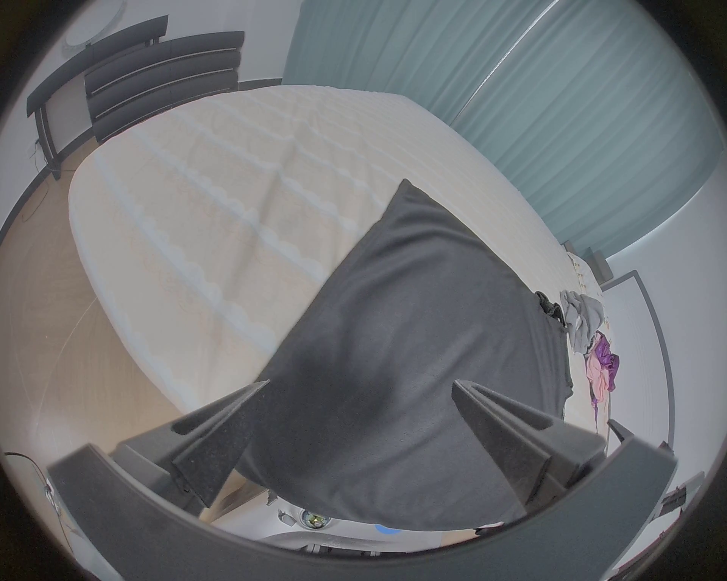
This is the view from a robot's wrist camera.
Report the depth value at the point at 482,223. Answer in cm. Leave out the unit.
38.3
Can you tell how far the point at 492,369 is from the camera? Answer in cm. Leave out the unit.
21.7
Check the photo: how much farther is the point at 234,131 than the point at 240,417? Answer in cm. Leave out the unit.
14.9
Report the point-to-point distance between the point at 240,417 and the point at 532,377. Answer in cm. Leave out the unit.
40.1
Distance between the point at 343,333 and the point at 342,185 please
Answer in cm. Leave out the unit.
19.5
